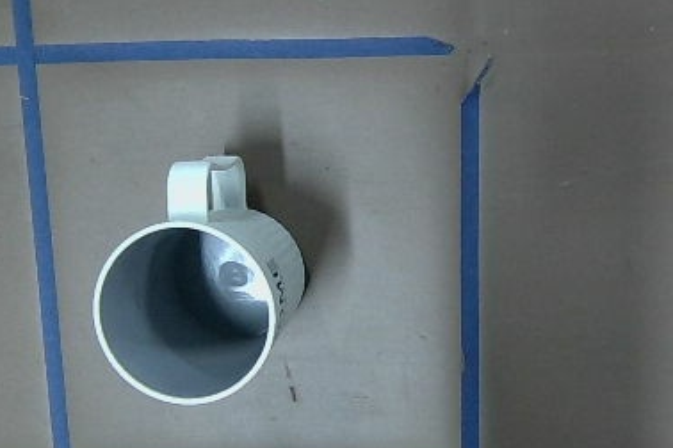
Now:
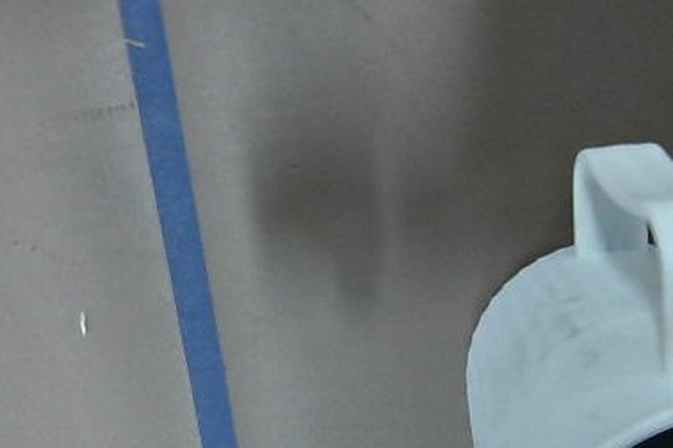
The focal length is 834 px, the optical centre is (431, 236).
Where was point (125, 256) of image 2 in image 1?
[11, 197]
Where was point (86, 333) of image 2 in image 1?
out of view
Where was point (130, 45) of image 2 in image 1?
[22, 99]
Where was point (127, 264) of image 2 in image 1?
[11, 201]
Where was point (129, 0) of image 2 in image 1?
[24, 78]
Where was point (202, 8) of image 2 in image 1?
[55, 84]
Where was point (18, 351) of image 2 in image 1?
out of view
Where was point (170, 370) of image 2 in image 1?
[26, 258]
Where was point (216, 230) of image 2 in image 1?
[54, 187]
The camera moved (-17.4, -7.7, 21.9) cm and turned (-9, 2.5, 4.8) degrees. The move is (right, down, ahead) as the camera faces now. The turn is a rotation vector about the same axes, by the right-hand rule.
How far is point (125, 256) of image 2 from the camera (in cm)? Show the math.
Same point in image 1: (11, 197)
Lens distortion: small
With the camera's turn undone = (11, 197) rotated by (9, -2.5, -4.8) degrees = (-51, 100)
Disparity in x = -51 - 125 = -176 px
Pixels from centre = -51 - 431 = -482 px
Depth = (focal length * move right - pixels from centre * move ahead) / disparity = (834 * (-17.4) - (-482) * 21.9) / (-176) = (-14511.6 - (-10555.8)) / (-176) = -3955.8 / (-176) = 22.5 cm
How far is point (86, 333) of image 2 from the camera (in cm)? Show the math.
Same point in image 1: out of view, so can't triangulate
Estimated depth ~ 22.4 cm
